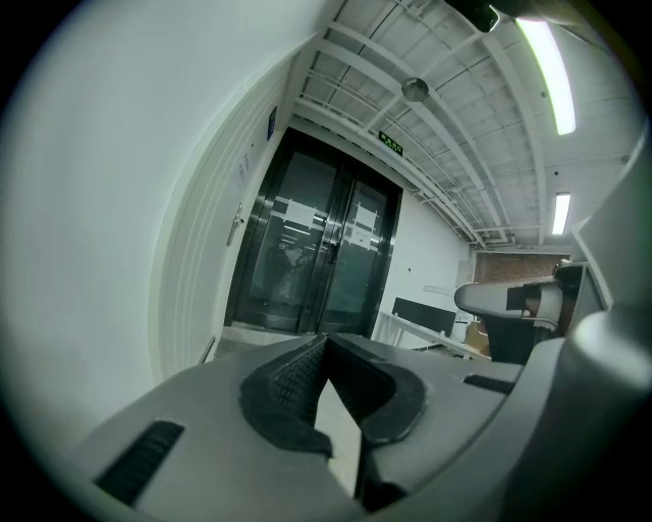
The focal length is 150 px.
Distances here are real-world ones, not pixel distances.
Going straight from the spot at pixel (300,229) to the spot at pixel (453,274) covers 3.46 m.
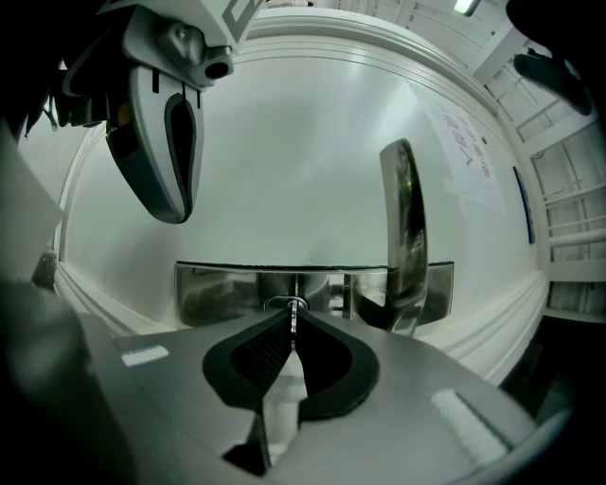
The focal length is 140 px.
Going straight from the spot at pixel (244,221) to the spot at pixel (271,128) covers 0.12 m.
